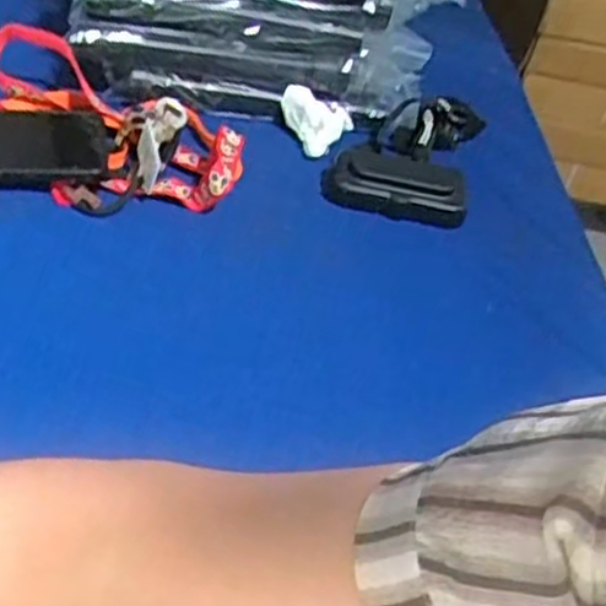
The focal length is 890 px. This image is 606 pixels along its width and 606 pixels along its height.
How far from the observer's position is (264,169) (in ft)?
2.439

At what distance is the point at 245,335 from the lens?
0.679 meters

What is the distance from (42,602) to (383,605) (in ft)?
0.405

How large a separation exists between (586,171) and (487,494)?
219.4cm

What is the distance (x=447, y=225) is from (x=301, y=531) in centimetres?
46.6

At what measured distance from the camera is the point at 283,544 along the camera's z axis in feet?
0.966

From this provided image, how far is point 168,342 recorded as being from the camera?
0.673 meters

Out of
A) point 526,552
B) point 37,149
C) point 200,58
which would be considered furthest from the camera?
point 200,58

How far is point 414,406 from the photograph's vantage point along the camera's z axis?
714 millimetres

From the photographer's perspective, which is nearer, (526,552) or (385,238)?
(526,552)

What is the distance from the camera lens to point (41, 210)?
2.038 ft

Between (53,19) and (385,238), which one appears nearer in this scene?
(385,238)

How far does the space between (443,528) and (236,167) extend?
1.549 feet

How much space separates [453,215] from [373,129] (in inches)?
5.59

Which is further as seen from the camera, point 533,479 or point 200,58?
point 200,58

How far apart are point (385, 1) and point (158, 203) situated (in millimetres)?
313

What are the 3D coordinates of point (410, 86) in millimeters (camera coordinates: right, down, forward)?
(99, -199, 838)

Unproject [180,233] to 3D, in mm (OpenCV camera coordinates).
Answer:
(-90, -51, 656)

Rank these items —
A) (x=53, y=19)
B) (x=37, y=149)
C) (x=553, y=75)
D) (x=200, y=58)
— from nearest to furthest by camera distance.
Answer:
(x=37, y=149)
(x=200, y=58)
(x=53, y=19)
(x=553, y=75)

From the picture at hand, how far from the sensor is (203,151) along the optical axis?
72.8cm

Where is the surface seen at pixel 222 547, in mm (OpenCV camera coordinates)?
(-28, 84, 300)

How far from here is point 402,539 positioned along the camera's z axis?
27.5cm

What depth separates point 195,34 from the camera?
783 mm
